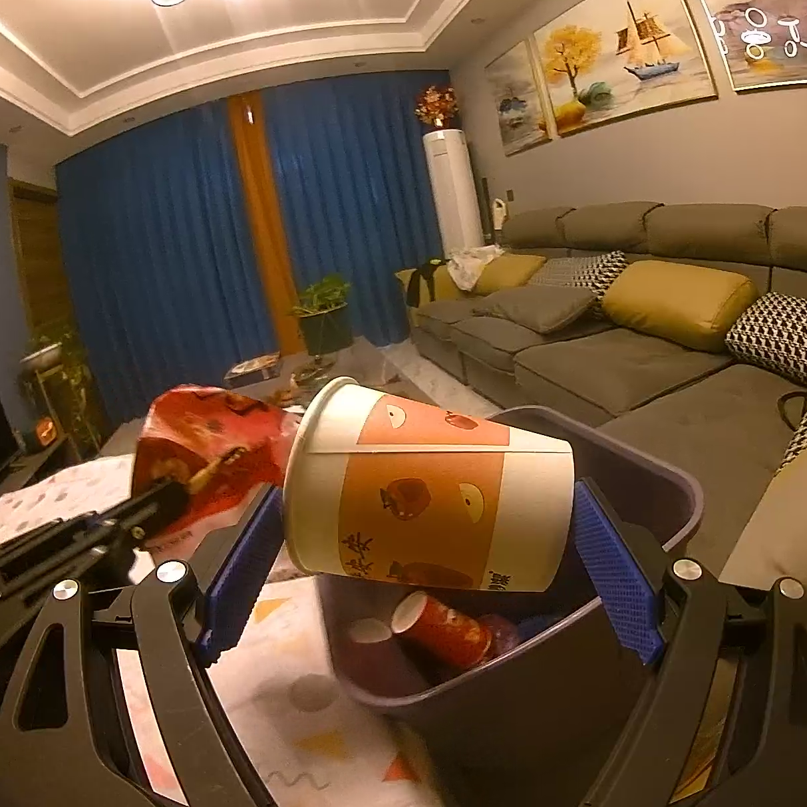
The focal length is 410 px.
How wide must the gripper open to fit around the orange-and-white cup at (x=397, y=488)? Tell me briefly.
Looks like 5.4 centimeters.

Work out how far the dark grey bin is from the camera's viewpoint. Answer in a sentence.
It's about 18.5 centimeters away.

